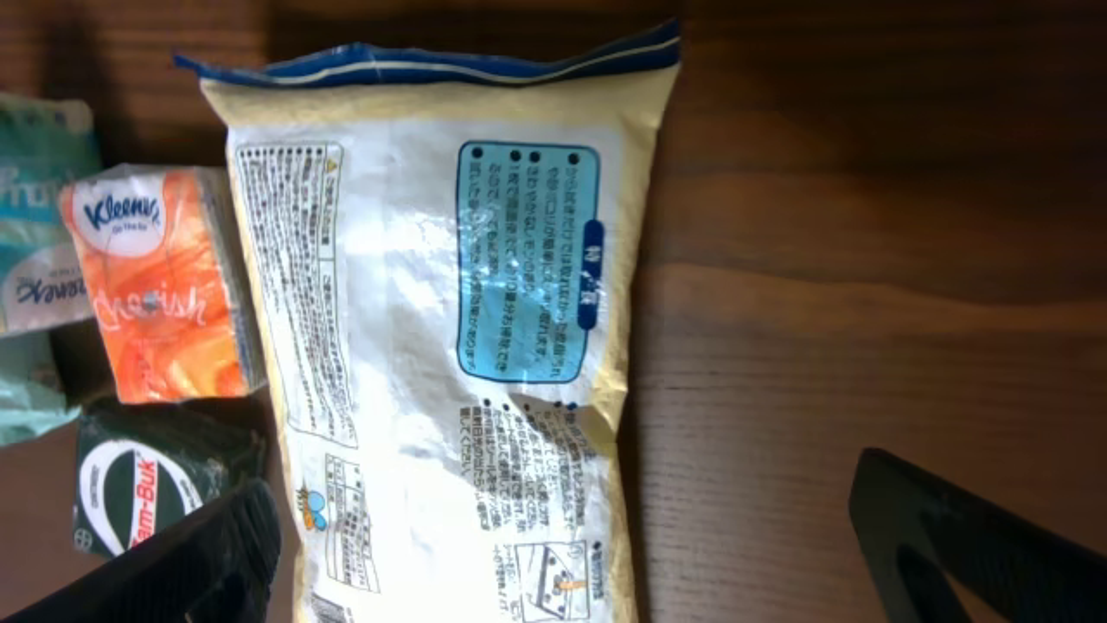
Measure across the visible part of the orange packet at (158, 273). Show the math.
Physical size ≈ 7.5 cm
Edge pixels: (138, 166), (183, 398)
Apparent size = √((183 - 138)² + (398 - 166)²) = 236 px
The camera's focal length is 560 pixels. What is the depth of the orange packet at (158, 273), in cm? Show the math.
Distance = focal length · physical size / apparent size = 560 · 7.5 / 236 = 17.8 cm
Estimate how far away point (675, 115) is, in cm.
15.7
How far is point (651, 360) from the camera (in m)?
0.17
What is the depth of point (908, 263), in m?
0.15
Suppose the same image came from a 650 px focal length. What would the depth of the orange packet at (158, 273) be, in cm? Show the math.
Distance = focal length · physical size / apparent size = 650 · 7.5 / 236 = 20.7 cm
